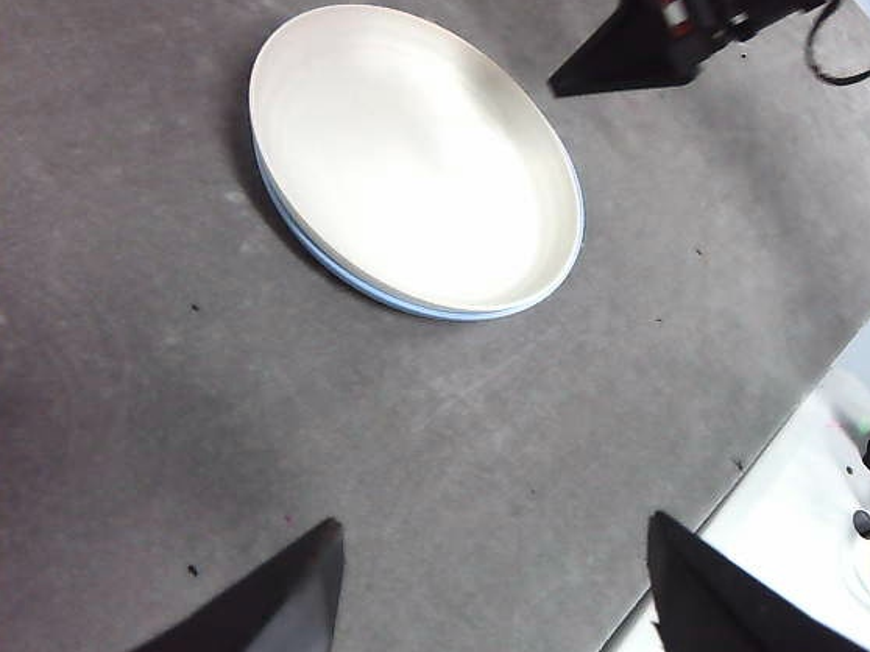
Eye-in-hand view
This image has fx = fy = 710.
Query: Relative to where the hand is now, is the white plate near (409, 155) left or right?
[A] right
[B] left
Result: B
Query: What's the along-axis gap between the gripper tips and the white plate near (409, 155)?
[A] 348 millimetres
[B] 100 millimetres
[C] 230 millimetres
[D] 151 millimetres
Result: A
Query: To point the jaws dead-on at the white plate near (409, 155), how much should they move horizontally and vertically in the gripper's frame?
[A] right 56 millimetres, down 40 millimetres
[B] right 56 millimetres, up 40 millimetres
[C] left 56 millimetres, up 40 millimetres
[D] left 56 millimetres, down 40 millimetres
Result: C
